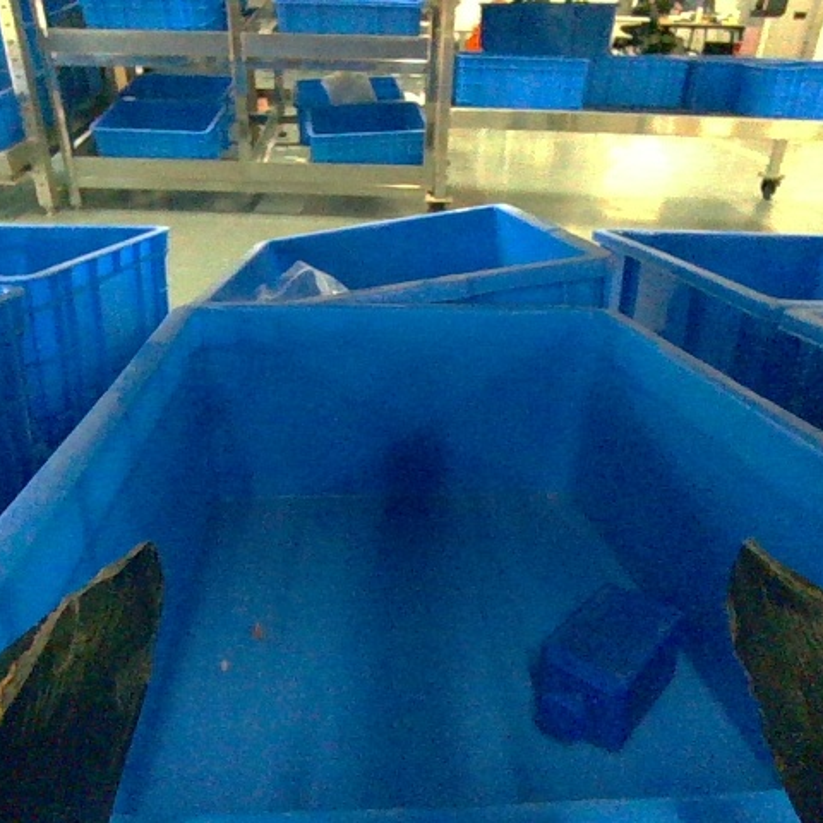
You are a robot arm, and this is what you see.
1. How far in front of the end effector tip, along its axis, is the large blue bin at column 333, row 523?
343 millimeters.
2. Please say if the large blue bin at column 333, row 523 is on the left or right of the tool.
Left.
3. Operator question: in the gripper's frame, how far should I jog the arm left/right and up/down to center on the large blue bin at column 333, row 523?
Left: 46 millimeters / down: 265 millimeters.
